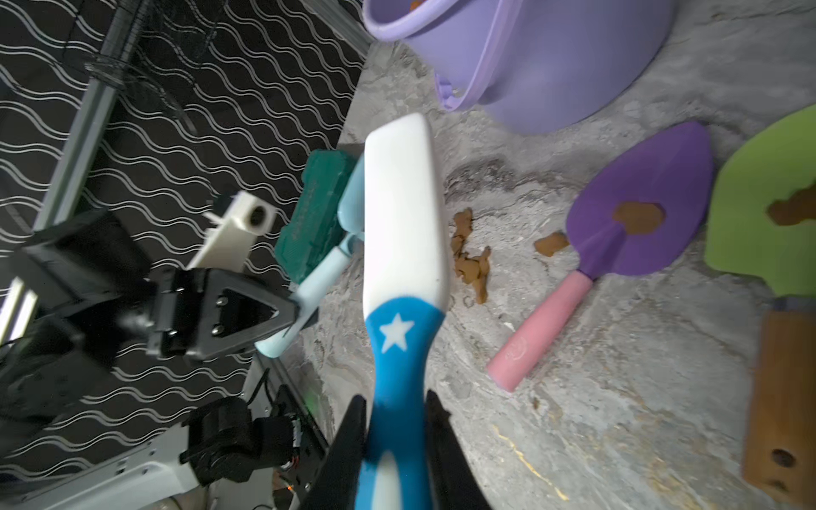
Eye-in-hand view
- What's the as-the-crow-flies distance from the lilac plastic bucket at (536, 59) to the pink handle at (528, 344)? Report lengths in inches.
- 8 inches
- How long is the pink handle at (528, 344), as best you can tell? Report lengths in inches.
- 4 inches
